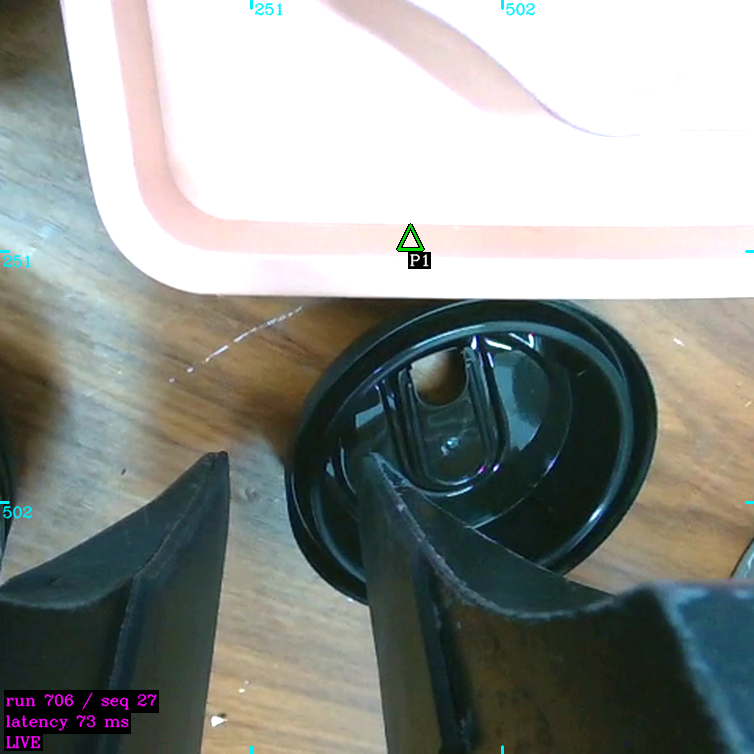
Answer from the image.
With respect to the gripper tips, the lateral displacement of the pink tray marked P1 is 0.023 meters to the right.
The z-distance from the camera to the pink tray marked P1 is 0.118 meters.
